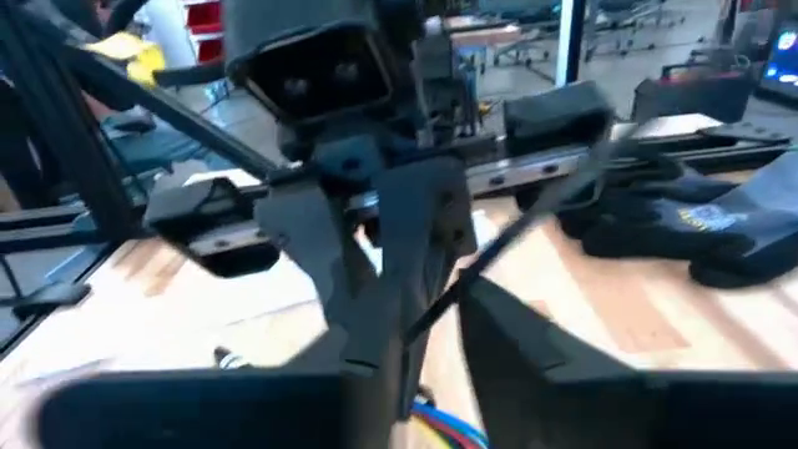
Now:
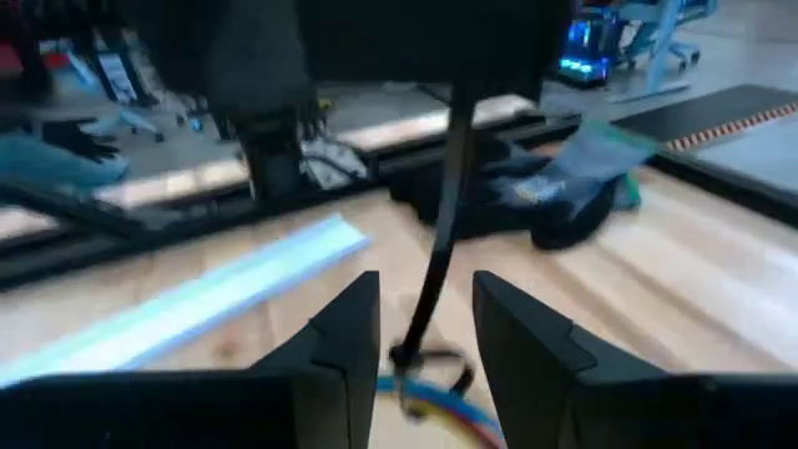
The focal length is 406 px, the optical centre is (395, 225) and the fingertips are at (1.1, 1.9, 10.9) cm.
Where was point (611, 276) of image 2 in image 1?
[792, 330]
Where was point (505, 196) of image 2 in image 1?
[665, 219]
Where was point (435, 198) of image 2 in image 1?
[584, 211]
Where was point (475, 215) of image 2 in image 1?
[623, 233]
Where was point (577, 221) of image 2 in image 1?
[755, 259]
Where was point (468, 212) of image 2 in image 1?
[614, 228]
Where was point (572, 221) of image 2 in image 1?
[748, 258]
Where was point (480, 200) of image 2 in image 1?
[632, 217]
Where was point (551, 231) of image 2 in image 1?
[718, 265]
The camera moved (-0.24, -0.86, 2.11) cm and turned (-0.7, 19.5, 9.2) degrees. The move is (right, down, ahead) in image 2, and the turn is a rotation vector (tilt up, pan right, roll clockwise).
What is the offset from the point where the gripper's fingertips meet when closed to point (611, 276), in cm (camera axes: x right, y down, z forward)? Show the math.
Match in image 1: (792, 330)
Lens distortion: small, but the point shifts too little to triangulate reliably
Depth by eye ≈ 29.5 cm
Right of the camera = (x - centre x) · depth / focal length = (611 - 395) · 29.5 / 406 = 15.7 cm
Down from the camera = (y - centre y) · depth / focal length = (276 - 225) · 29.5 / 406 = 3.7 cm
From the fingertips = (right, down, depth) - fingertips = (15.7, 3.7, 29.5) - (1.1, 1.9, 10.9) = (14.6, 1.8, 18.6) cm
Is that point where the fingertips would close? no
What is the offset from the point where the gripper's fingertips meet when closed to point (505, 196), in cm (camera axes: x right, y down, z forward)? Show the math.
Match in image 1: (665, 219)
Lens distortion: small, but the point shifts too little to triangulate reliably
Depth by eye ≈ 35.9 cm
Right of the camera = (x - centre x) · depth / focal length = (505 - 395) · 35.9 / 406 = 9.7 cm
Down from the camera = (y - centre y) · depth / focal length = (196 - 225) · 35.9 / 406 = -2.6 cm
From the fingertips = (right, down, depth) - fingertips = (9.7, -2.6, 35.9) - (1.1, 1.9, 10.9) = (8.6, -4.5, 25.0) cm
Is that point where the fingertips would close? no
